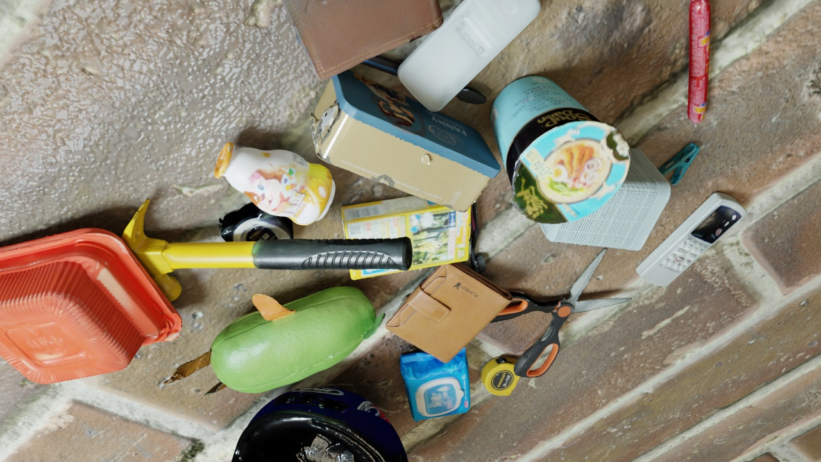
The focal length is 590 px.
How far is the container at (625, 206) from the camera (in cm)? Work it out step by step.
Edges: (549, 240), (648, 158)
Physical span parallel to the image plane ≈ 14.0 cm
Span in the image = √((648 − 549)² + (240 − 158)²) = 129 px
Distance from the camera = focal length × physical span / span in the image = 590 × 14.0 / 129 = 64.0 cm
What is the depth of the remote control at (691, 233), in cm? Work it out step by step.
Edges: (645, 281), (734, 199)
Physical span parallel to the image plane ≈ 15.9 cm
Span in the image = √((734 − 645)² + (281 − 199)²) = 121 px
Distance from the camera = focal length × physical span / span in the image = 590 × 15.9 / 121 = 77.5 cm
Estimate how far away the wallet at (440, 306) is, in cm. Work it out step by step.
Edges: (411, 344), (483, 277)
Physical span parallel to the image plane ≈ 12.4 cm
Span in the image = √((483 − 411)² + (344 − 277)²) = 98 px
Distance from the camera = focal length × physical span / span in the image = 590 × 12.4 / 98 = 74.7 cm
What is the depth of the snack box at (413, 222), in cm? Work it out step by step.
Edges: (344, 237), (471, 217)
Physical span parallel to the image plane ≈ 14.4 cm
Span in the image = √((471 − 344)² + (237 − 217)²) = 129 px
Distance from the camera = focal length × physical span / span in the image = 590 × 14.4 / 129 = 65.9 cm
